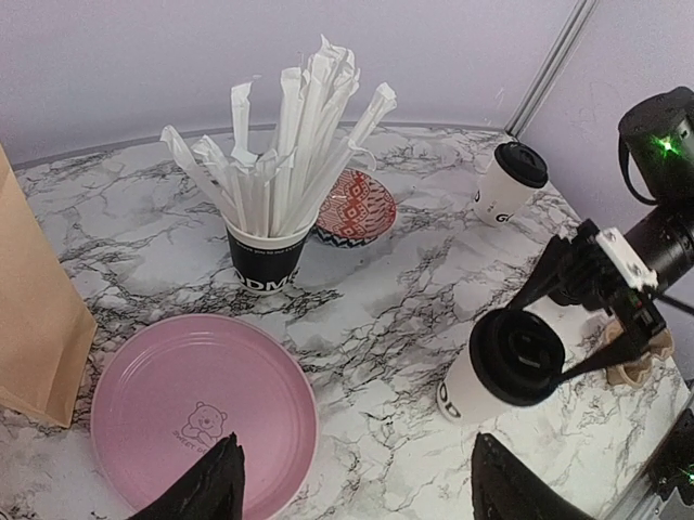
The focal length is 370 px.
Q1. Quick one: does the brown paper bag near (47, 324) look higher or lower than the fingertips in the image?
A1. higher

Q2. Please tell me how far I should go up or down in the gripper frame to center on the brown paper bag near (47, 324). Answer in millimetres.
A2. 42 mm down

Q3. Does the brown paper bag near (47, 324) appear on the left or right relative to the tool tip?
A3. left

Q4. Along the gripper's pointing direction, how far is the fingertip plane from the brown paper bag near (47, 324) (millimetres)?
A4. approx. 112 mm

